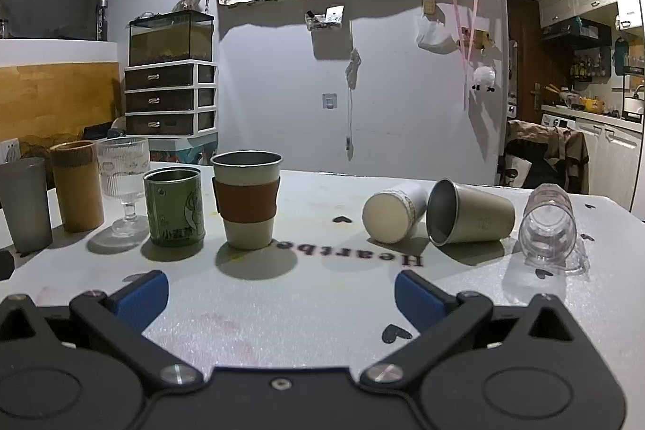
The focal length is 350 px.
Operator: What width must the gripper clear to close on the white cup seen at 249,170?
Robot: 2.6 in
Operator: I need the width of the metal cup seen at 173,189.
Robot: 2.6 in
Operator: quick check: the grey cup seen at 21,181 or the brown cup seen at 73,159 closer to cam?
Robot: the grey cup
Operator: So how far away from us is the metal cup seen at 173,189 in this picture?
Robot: 15.2 in
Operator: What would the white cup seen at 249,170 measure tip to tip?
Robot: 4.7 in
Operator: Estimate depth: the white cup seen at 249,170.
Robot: 14.5 in
